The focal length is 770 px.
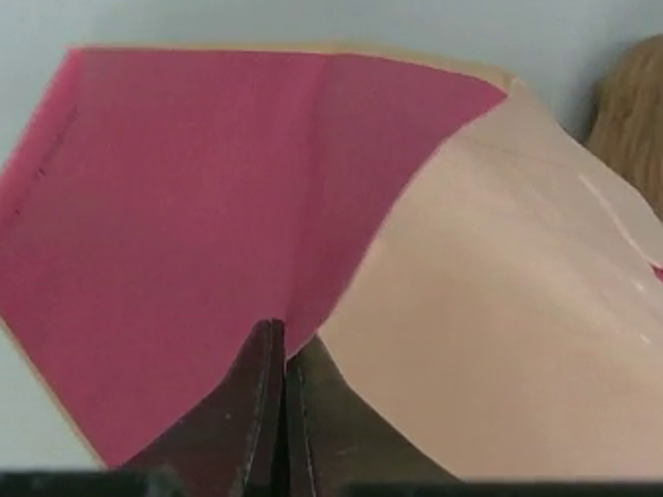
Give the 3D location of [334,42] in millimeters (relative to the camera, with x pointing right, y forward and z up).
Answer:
(1, 416, 111)

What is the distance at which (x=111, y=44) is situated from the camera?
379 mm

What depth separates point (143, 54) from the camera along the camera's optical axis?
1.214 ft

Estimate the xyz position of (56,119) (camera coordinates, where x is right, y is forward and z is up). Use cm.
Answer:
(-13.2, 36.2, 6.2)

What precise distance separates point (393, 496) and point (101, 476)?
0.013m

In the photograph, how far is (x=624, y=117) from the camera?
16.75 inches

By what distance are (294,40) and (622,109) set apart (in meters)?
0.182

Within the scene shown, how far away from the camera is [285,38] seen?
410 millimetres

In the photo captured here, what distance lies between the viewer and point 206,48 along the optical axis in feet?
1.273

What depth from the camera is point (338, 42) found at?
16.44 inches

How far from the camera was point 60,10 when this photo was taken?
36.8cm

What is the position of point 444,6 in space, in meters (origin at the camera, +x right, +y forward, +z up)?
(0.064, 0.439, 0.137)

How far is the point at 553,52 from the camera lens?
1.538ft

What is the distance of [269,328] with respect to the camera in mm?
133

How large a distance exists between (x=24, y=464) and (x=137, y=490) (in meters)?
0.410
